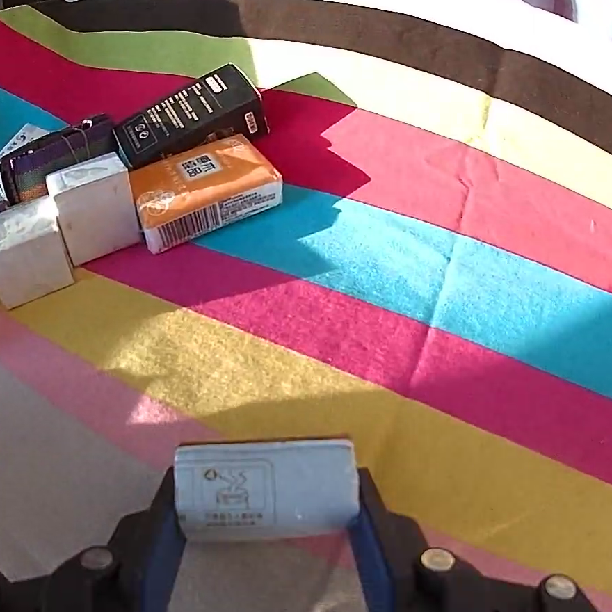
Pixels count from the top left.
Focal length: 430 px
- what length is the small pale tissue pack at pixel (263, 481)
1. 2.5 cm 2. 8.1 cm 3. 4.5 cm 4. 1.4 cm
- 3. 4.5 cm
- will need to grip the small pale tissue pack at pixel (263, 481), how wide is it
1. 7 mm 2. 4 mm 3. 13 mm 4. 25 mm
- 4. 25 mm
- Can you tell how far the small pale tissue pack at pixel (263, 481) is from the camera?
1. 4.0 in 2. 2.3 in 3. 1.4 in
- 1. 4.0 in
